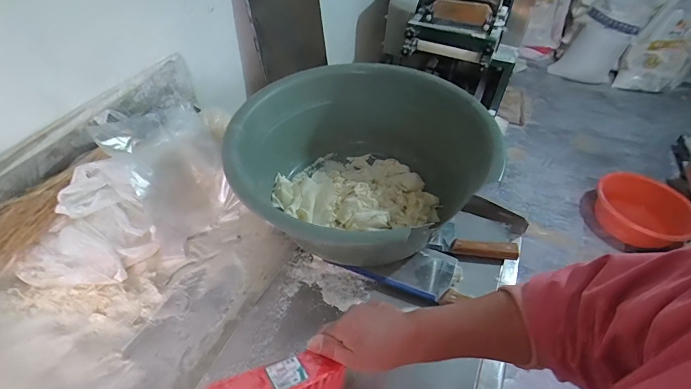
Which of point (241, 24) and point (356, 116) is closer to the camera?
point (356, 116)

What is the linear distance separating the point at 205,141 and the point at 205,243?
0.221 metres

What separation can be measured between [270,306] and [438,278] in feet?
0.950

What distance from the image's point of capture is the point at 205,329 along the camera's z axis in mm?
602

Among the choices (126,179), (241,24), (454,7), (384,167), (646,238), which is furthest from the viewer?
(646,238)

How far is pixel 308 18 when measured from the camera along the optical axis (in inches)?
52.38

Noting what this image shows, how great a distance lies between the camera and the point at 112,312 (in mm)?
607

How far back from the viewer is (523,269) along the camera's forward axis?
176.4 centimetres

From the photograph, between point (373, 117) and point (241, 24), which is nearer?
point (373, 117)

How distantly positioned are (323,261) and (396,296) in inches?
5.54

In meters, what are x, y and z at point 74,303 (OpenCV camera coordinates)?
(-0.433, 0.174, 0.599)

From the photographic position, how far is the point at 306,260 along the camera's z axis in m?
0.676

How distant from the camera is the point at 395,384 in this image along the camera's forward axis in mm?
533

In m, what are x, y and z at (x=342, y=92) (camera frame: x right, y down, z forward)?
(-0.007, -0.217, 0.797)

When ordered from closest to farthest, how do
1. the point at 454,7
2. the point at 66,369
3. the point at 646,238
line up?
the point at 66,369 → the point at 454,7 → the point at 646,238

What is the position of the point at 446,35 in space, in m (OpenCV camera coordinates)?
(0.459, -0.722, 1.702)

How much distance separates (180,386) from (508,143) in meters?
2.535

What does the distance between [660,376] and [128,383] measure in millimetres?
621

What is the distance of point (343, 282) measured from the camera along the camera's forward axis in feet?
2.134

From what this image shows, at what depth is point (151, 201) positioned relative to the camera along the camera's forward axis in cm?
65.7

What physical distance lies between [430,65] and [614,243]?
1499mm

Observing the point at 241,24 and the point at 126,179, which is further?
the point at 241,24

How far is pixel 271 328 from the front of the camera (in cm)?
57.9
